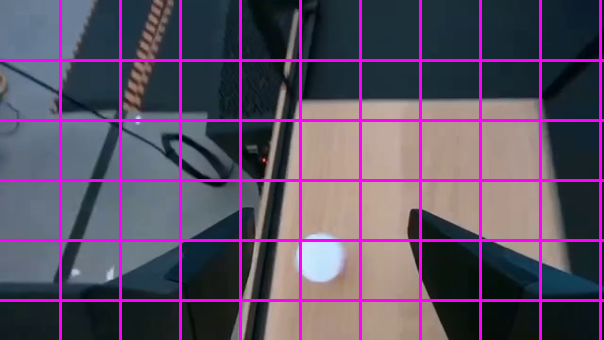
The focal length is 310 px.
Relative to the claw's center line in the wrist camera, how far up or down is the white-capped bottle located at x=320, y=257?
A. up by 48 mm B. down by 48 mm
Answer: B
